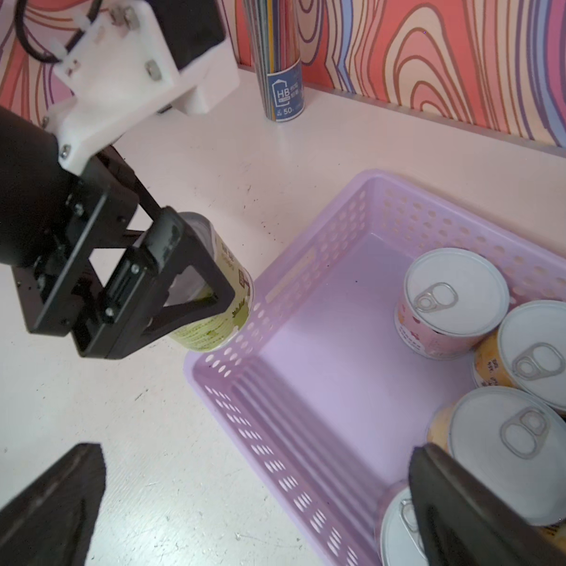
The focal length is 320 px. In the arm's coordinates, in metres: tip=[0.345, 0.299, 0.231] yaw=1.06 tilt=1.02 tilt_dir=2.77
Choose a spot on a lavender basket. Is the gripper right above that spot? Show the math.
Lavender basket: pixel (322, 397)
Where the gripper would land: (314, 479)
Error right in the image ≈ 0.012 m
Error up in the image ≈ 0.064 m
Image right, in the arm's axes = (cos(yaw), sin(yaw)) = (cos(1.06), sin(1.06)) = (0.489, 0.872)
Image up, in the arm's axes = (-sin(yaw), cos(yaw)) = (-0.872, 0.489)
Move = error right × image right + error up × image up = 0.012 × (0.489, 0.872) + 0.064 × (-0.872, 0.489) = (-0.050, 0.042) m
Target = tip + move = (0.345, 0.299) + (-0.050, 0.042) = (0.295, 0.341) m
Length of the move = √((-0.050)² + 0.042²) = 0.065 m
Lined up (within 0.02 m)? 0.065 ≥ 0.02, so no
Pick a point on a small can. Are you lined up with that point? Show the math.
Small can: pixel (454, 301)
Where the gripper would land: (314, 479)
Error right in the image ≈ 0.127 m
Error up in the image ≈ 0.117 m
Image right, in the arm's axes = (cos(yaw), sin(yaw)) = (cos(1.06), sin(1.06)) = (0.489, 0.872)
Image up, in the arm's axes = (-sin(yaw), cos(yaw)) = (-0.872, 0.489)
Move = error right × image right + error up × image up = 0.127 × (0.489, 0.872) + 0.117 × (-0.872, 0.489) = (-0.040, 0.168) m
Target = tip + move = (0.345, 0.299) + (-0.040, 0.168) = (0.305, 0.467) m
Length of the move = √((-0.040)² + 0.168²) = 0.173 m
Lined up (within 0.02 m)? 0.173 ≥ 0.02, so no
